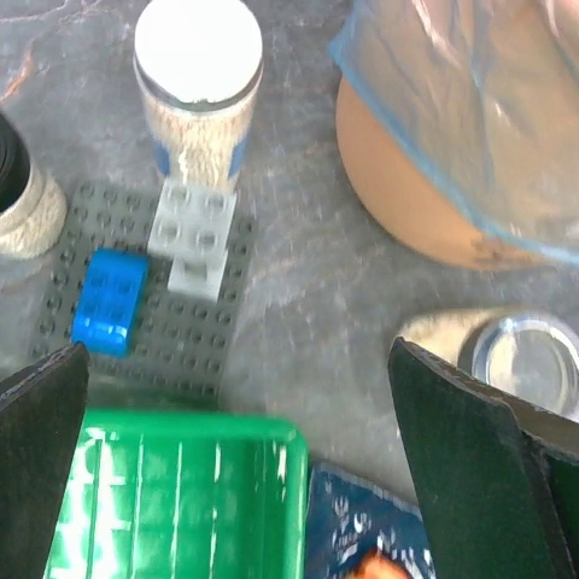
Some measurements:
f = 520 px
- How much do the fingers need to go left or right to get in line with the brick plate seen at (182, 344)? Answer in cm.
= left: 3.9
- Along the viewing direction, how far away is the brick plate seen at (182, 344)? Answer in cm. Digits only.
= 34.4
